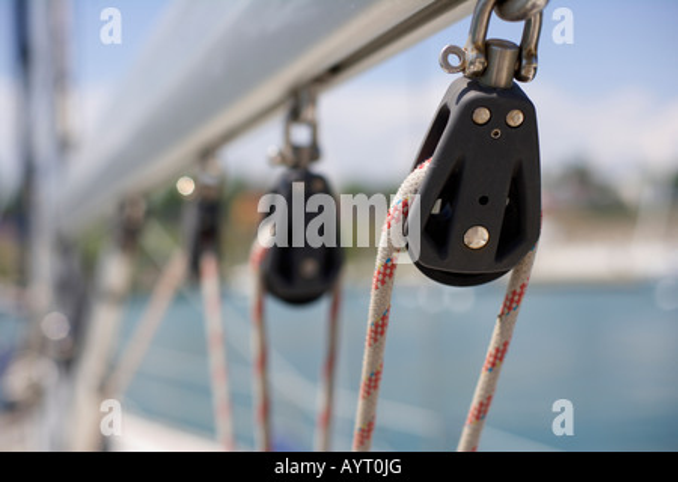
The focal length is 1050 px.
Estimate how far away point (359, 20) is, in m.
0.53
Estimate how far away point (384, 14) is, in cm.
51.4
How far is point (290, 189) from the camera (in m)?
0.64
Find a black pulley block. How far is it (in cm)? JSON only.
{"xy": [478, 186], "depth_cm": 47.6}
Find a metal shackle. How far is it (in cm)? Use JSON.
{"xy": [302, 118], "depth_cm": 64.4}
